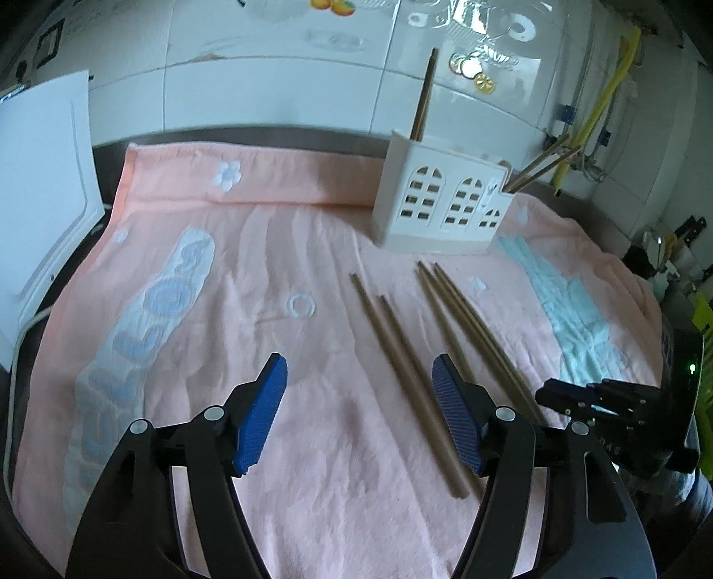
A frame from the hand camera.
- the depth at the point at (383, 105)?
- 35.4 cm.
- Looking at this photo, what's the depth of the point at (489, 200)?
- 32.5 cm.
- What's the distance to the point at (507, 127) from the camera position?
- 39.4 cm.
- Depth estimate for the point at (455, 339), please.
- 25.7 cm.
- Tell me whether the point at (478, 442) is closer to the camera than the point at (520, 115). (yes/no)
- Yes.
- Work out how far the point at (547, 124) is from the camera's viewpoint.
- 38.8 cm.
